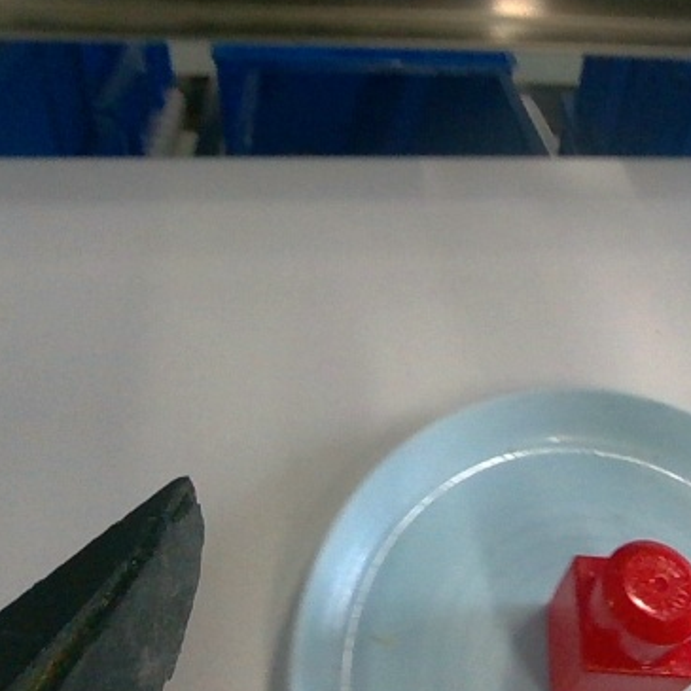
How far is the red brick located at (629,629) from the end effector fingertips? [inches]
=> 3.8 in.
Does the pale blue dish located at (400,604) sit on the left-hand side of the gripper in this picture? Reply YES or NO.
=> YES.
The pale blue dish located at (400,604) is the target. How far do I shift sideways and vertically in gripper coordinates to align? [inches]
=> Left by 1.0 in, down by 4.5 in.
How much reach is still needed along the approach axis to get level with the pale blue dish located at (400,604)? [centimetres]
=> 8.1 cm.
